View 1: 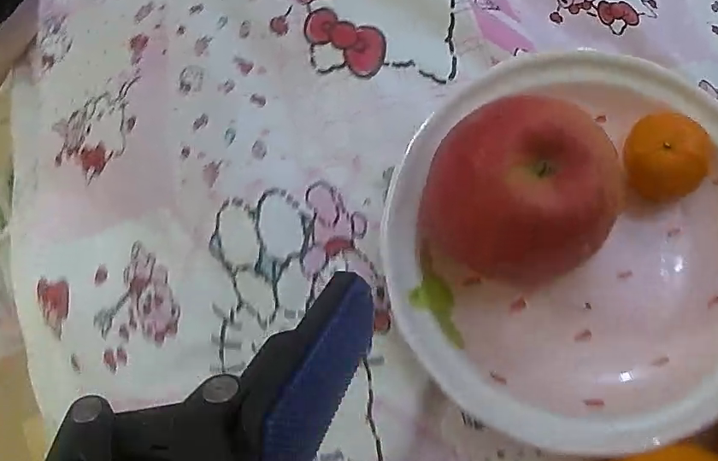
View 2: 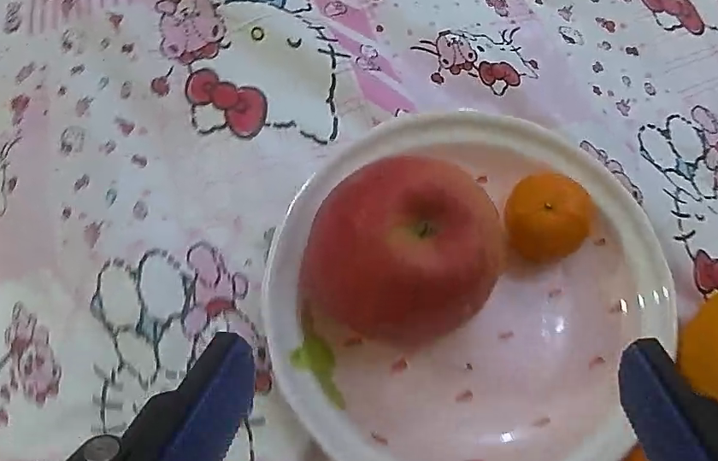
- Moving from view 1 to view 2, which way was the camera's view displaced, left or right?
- Right.
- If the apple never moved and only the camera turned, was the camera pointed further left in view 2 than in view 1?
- No.
